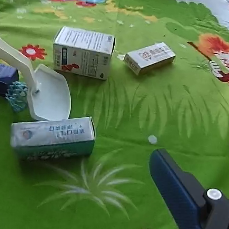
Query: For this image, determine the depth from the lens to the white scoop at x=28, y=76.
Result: 176 millimetres
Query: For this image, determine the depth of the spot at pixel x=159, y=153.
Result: 111 millimetres
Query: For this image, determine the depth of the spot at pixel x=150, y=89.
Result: 261 millimetres
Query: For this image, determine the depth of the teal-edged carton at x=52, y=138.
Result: 167 millimetres
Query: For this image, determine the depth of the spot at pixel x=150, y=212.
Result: 180 millimetres
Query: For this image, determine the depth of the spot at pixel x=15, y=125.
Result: 164 millimetres
